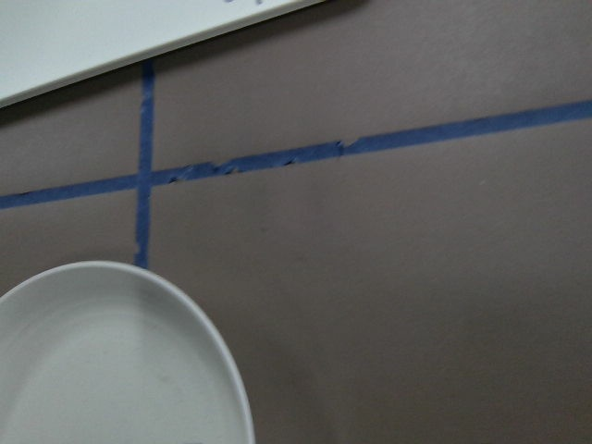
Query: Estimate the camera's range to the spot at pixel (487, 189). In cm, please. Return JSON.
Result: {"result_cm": 22.2}
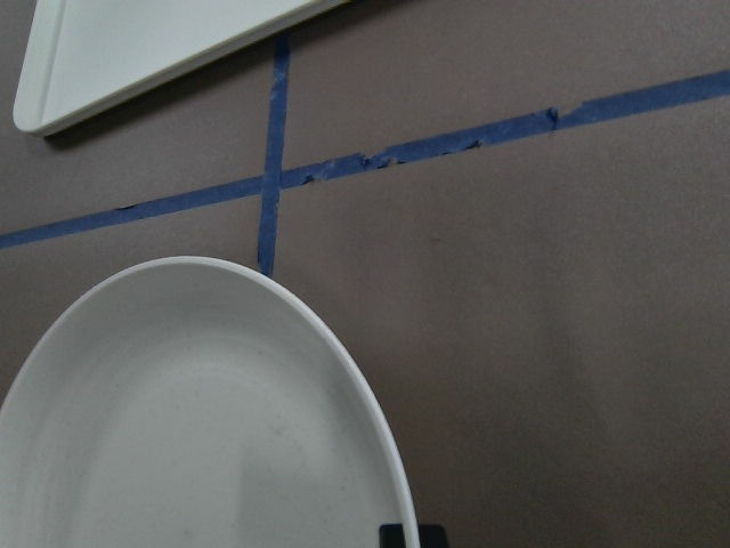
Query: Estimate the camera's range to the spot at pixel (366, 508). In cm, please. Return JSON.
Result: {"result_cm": 17.7}
